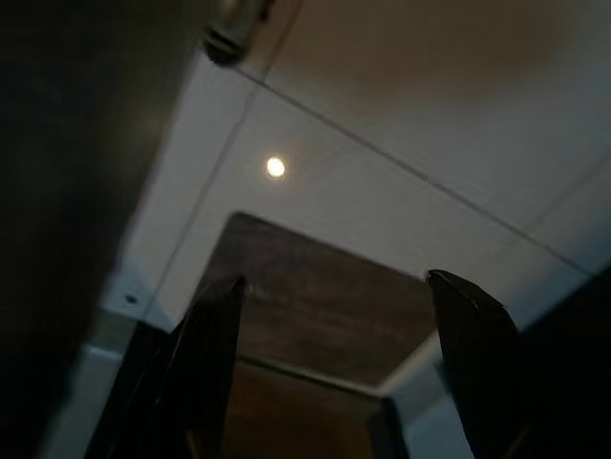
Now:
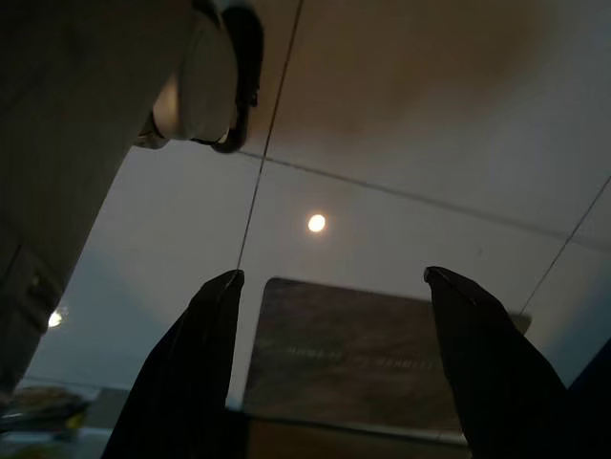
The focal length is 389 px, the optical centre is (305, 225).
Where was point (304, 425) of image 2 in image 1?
[234, 359]
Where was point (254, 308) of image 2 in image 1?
[212, 238]
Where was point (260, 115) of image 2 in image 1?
[266, 34]
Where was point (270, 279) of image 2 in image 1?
[235, 213]
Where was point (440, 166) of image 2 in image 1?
[429, 138]
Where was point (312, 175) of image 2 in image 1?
[305, 115]
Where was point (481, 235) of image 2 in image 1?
[446, 214]
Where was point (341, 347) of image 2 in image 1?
[288, 293]
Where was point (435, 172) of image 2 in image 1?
[423, 143]
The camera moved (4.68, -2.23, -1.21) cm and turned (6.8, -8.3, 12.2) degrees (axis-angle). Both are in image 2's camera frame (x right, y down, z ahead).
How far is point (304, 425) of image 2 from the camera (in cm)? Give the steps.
Same point in image 1: (234, 359)
Lens distortion: small
Corrected for the turn = (234, 359) rotated by (-6.8, 8.3, -12.2) degrees = (325, 418)
Parallax in x = 325 - 304 = 21 px
Pixels from centre = 325 - 305 = 20 px
Depth = (focal length * move right - pixels from centre * move ahead) / parallax = (389 * 4.68 - 20 * (-1.21)) / 21 = (1820.52 - (-24.2)) / 21 = 1844.72 / 21 = 87.8 cm
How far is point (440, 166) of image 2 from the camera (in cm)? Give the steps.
Same point in image 1: (429, 138)
Lens distortion: small
Corrected for the turn = (429, 138) rotated by (-6.8, 8.3, -12.2) degrees = (473, 151)
Parallax in x = 473 - 440 = 33 px
Pixels from centre = 473 - 305 = 168 px
Depth = (focal length * move right - pixels from centre * move ahead) / parallax = (389 * 4.68 - 168 * (-1.21)) / 33 = (1820.52 - (-203.28)) / 33 = 2023.8 / 33 = 61.3 cm
